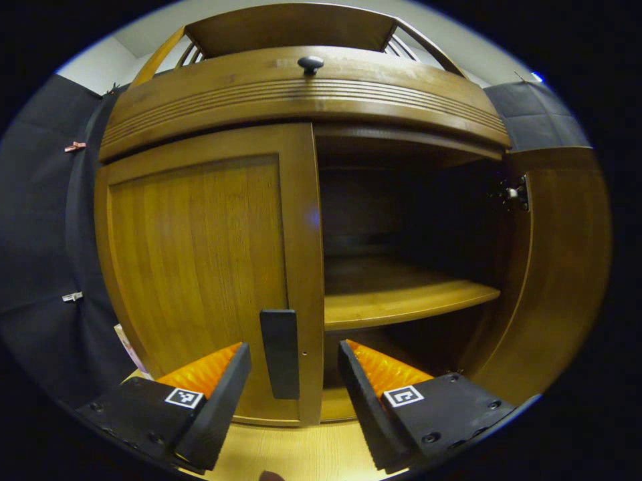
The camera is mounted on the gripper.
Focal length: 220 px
- Please report the distance between the lens and the spot at pixel (271, 244). Use inches. Answer in a sentence.
- The camera's distance to the spot at pixel (271, 244) comes out to 7.4in.
- How far back from the lens is the spot at pixel (400, 355) (inches)? Answer in a sentence.
- The camera's distance to the spot at pixel (400, 355) comes out to 18.3in.
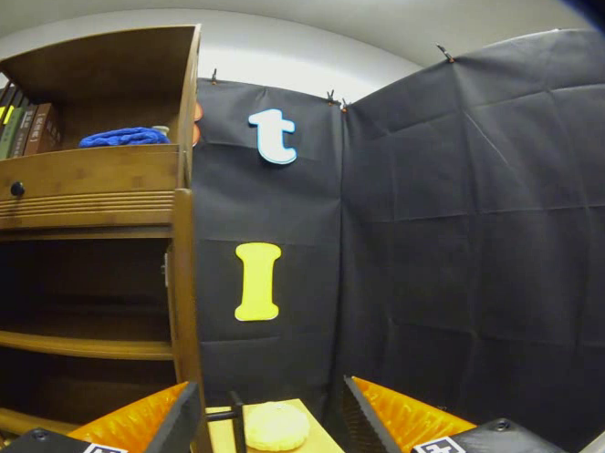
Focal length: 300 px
- Please report the distance between the lens and the spot at pixel (26, 294). Use inches. Answer in a sentence.
- The camera's distance to the spot at pixel (26, 294) comes out to 21.3in.
- How far back from the lens is the spot at pixel (225, 229) (inches)? Answer in a sentence.
- The camera's distance to the spot at pixel (225, 229) comes out to 38.7in.
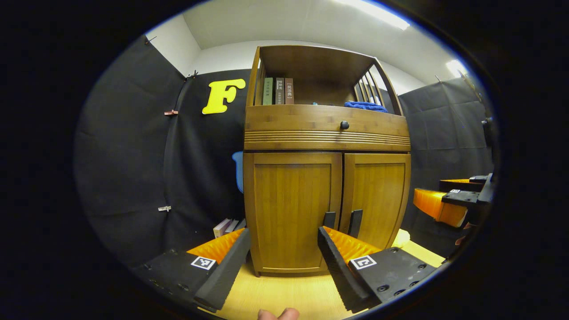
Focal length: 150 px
- Please report the distance between the lens and the spot at pixel (381, 160). Use inches. Answer in a sentence.
- The camera's distance to the spot at pixel (381, 160) comes out to 14.3in.
- How far back from the lens is the spot at pixel (259, 176) (inches)? Answer in a sentence.
- The camera's distance to the spot at pixel (259, 176) comes out to 15.3in.
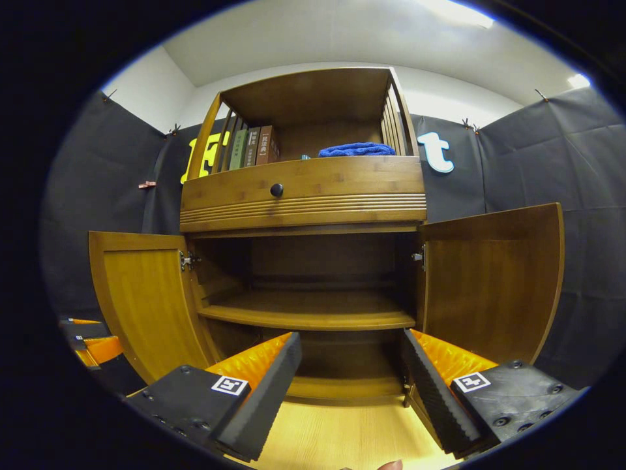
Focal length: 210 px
- Please report the distance between the lens and the spot at pixel (499, 143). Use inches. Answer in a sentence.
- The camera's distance to the spot at pixel (499, 143) comes out to 27.7in.
- How far back from the lens is the spot at pixel (455, 369) (inches)? Answer in a sentence.
- The camera's distance to the spot at pixel (455, 369) comes out to 2.6in.
